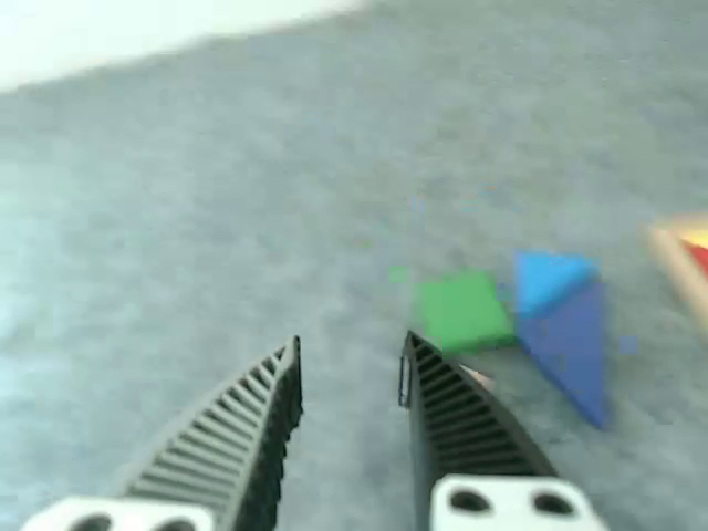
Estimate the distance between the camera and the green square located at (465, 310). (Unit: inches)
The green square located at (465, 310) appears at a camera distance of 8.2 inches.

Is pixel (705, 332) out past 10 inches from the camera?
no

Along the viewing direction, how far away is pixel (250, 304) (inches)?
The camera sees pixel (250, 304) at a depth of 9.4 inches.

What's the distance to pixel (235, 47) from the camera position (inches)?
In camera coordinates, pixel (235, 47) has a depth of 15.5 inches.

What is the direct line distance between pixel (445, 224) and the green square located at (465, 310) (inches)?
The green square located at (465, 310) lies at a distance from pixel (445, 224) of about 2.1 inches.

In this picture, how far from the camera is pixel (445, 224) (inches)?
Measured from the camera, pixel (445, 224) is 9.6 inches away.

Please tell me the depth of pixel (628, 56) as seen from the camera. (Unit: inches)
The camera sees pixel (628, 56) at a depth of 11.1 inches.

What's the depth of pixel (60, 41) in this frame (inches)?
As far as I can tell, pixel (60, 41) is 18.8 inches from the camera.

